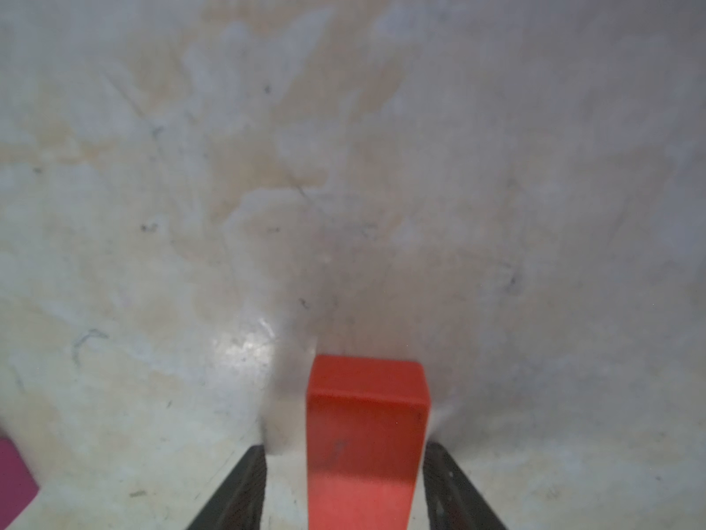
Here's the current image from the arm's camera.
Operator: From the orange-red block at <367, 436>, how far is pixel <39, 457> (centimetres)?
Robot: 12.2 cm.
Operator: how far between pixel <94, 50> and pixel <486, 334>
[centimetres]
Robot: 10.0 cm.
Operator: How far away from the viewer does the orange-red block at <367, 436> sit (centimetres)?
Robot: 6.9 cm.
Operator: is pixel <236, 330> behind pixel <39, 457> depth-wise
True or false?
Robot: False.
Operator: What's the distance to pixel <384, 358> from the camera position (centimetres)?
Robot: 7.8 cm.
